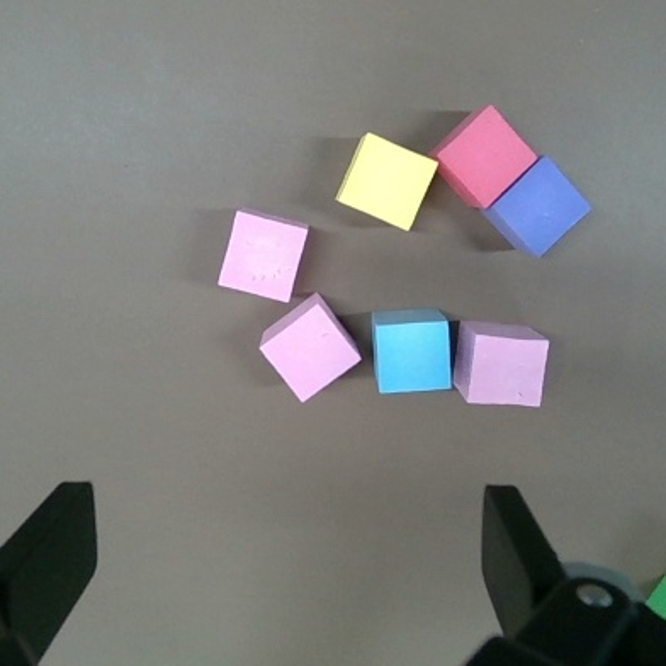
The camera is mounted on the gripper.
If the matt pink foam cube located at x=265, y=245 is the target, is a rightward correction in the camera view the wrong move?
Yes

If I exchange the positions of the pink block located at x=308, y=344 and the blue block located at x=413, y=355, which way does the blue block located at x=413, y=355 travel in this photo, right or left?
Left

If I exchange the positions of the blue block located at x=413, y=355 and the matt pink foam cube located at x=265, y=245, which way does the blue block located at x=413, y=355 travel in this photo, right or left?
Left

